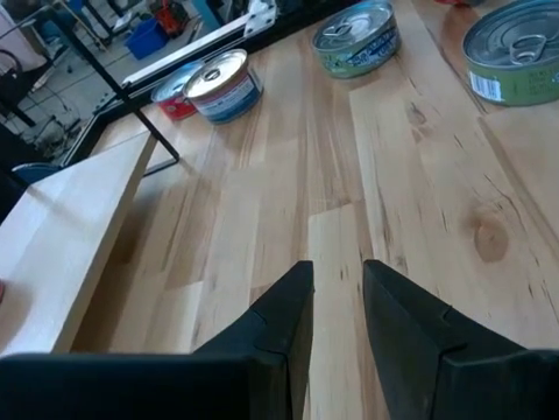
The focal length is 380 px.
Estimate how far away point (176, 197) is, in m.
0.378
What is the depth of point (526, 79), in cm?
23.9
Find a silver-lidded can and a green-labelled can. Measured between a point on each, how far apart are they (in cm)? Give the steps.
Silver-lidded can: pixel (358, 39), depth ≈ 35.4 cm
Green-labelled can: pixel (533, 44), depth ≈ 24.3 cm
Offset in the image plane ≈ 11.4 cm
Depth offset = 35.4 - 24.3 = 11.1 cm
Total distance = √(offset in the image plane² + depth offset²) = √(11.4² + 11.1²) = 15.9 cm
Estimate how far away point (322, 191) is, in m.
0.290
